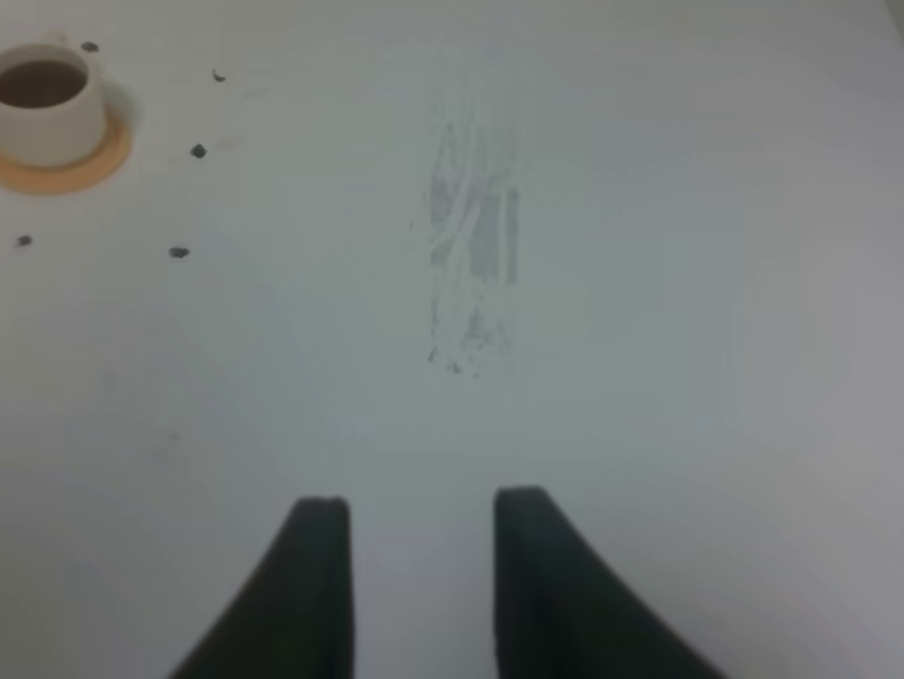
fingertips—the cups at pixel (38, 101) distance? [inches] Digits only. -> 17.2
